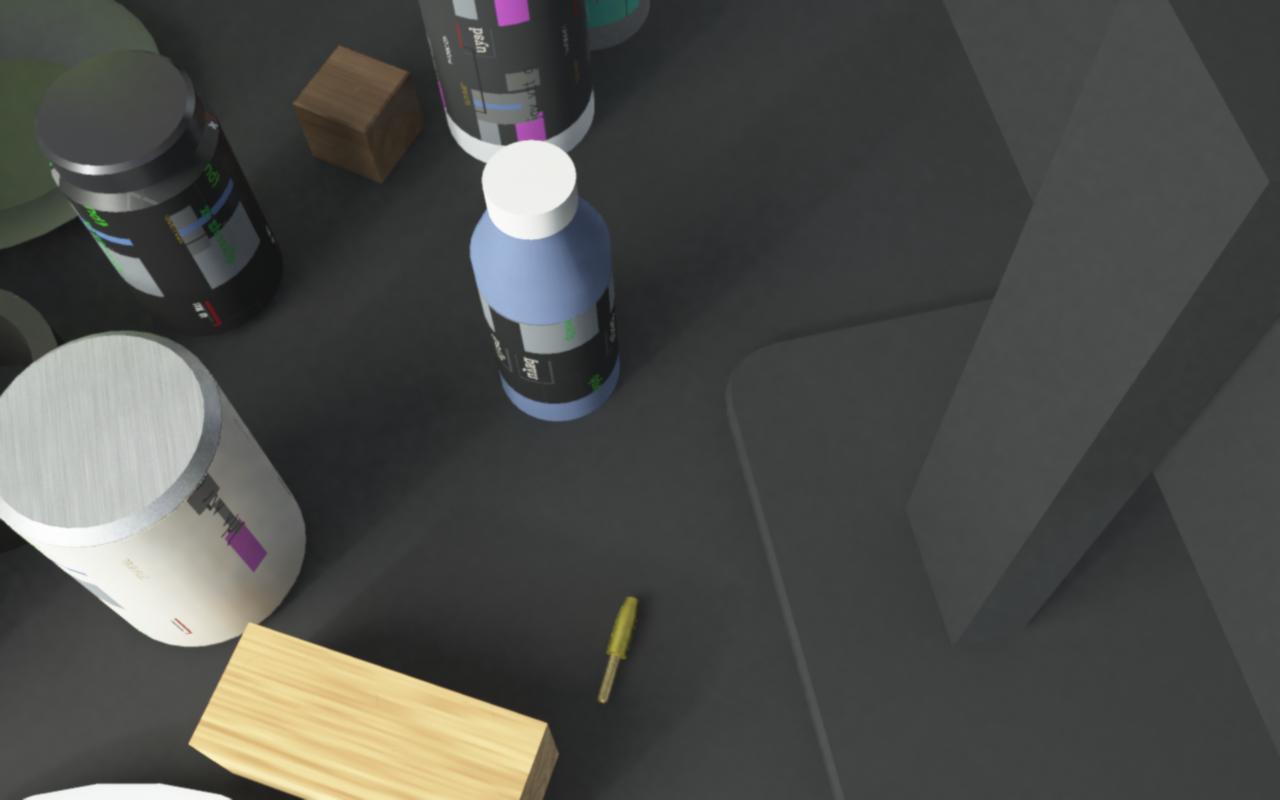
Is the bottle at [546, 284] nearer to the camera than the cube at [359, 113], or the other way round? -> The bottle.
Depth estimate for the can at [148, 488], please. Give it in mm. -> 377 millimetres.
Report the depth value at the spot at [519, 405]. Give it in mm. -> 507 millimetres.
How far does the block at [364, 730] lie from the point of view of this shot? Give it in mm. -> 406 millimetres.
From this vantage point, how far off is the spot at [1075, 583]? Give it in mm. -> 461 millimetres.
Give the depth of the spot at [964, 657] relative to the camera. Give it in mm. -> 449 millimetres.
